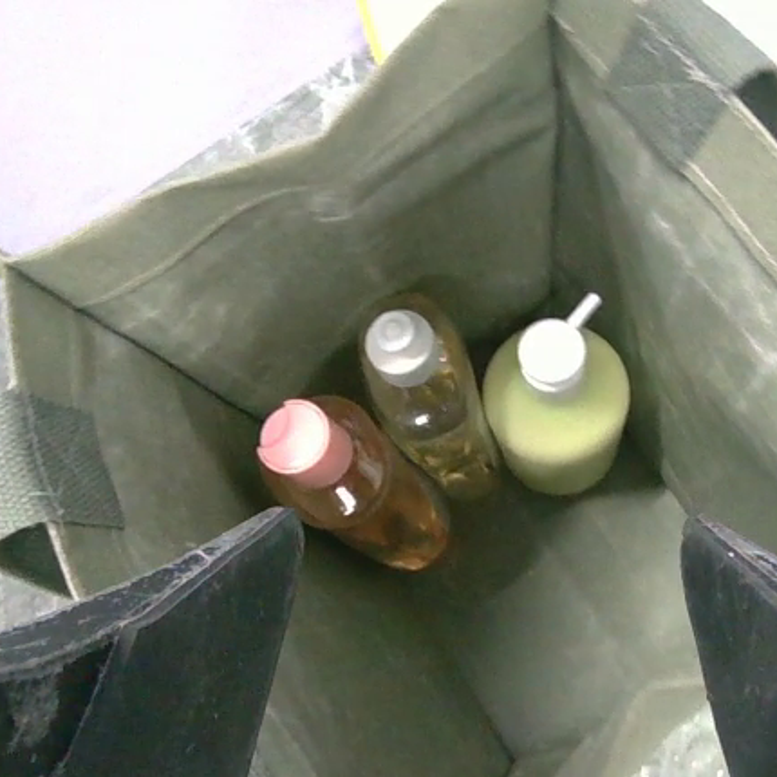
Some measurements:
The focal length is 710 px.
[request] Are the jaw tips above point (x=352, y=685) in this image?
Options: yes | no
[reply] yes
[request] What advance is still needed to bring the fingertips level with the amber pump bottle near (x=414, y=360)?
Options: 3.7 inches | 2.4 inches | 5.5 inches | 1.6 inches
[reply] 5.5 inches
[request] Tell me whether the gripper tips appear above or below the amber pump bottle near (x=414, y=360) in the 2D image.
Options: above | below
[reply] below
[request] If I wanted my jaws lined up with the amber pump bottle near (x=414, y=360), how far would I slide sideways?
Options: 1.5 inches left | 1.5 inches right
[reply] 1.5 inches left
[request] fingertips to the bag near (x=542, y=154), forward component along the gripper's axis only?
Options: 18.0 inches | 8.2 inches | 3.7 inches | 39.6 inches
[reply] 8.2 inches
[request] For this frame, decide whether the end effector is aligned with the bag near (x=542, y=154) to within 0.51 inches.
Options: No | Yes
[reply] No
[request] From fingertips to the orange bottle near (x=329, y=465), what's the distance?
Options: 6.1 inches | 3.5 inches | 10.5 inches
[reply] 6.1 inches
